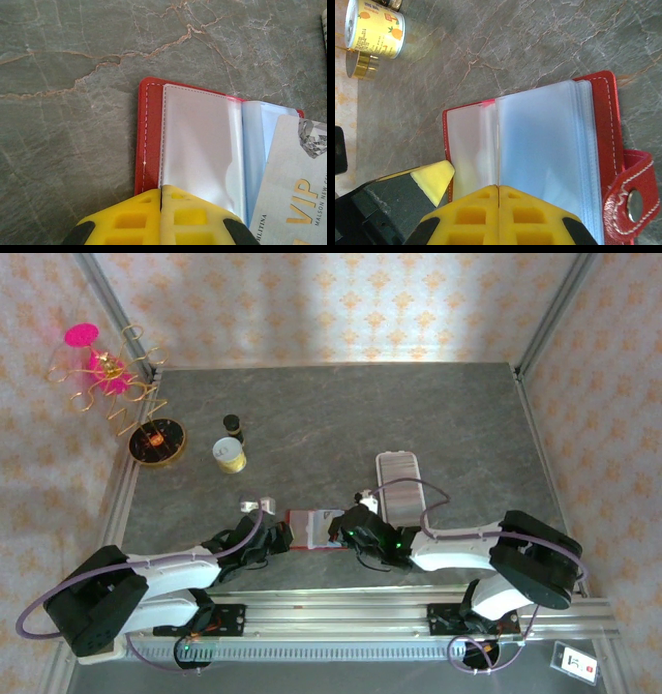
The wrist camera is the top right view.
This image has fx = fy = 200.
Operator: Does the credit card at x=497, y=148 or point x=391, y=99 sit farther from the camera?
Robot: point x=391, y=99
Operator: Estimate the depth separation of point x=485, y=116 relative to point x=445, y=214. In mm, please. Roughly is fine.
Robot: 99
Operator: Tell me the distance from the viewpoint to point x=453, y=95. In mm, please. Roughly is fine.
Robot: 207
